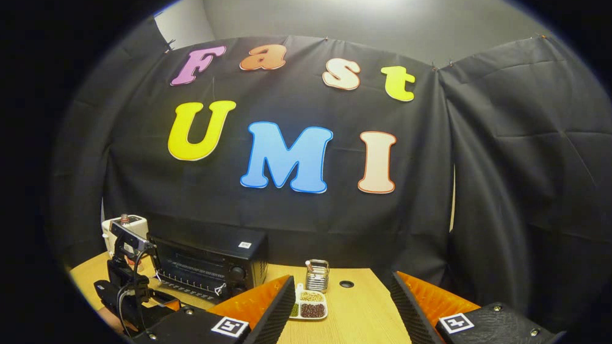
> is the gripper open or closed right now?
the gripper is open.
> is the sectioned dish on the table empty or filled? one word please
filled
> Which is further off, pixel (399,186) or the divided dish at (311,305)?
Pixel (399,186)
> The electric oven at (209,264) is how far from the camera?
40.1 cm
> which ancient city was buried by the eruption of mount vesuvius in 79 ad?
pompeii
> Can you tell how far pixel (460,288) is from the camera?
51.2 cm
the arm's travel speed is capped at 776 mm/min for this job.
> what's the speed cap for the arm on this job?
776 mm/min
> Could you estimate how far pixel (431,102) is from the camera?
79.4 cm
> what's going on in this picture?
a wide-angle view from a gripper shows a wooden table with a few items on it, in front of a black curtain decorated with colorful letters.
